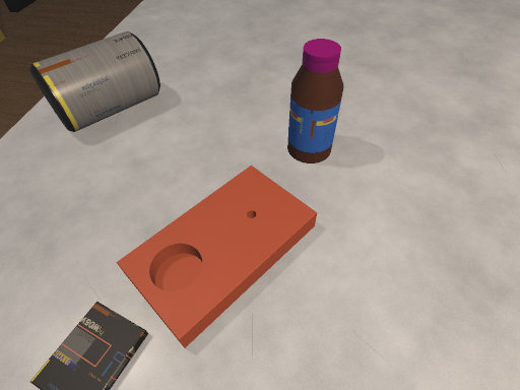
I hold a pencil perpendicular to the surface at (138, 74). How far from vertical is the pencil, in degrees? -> roughly 73 degrees
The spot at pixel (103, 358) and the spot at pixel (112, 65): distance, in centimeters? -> roughly 27 cm
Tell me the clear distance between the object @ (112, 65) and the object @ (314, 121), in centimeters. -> roughly 16 cm
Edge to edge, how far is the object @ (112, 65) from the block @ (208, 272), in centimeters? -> roughly 16 cm
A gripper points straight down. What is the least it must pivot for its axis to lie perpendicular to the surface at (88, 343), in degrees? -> roughly 0 degrees
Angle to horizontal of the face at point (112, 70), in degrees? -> roughly 53 degrees
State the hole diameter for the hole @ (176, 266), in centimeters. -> roughly 4 cm
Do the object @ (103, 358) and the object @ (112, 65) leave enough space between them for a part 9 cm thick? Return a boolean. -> true
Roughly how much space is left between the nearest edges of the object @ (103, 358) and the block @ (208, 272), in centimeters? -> roughly 1 cm
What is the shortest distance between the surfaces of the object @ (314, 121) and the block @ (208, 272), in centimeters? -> roughly 5 cm
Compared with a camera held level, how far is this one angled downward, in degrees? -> roughly 51 degrees
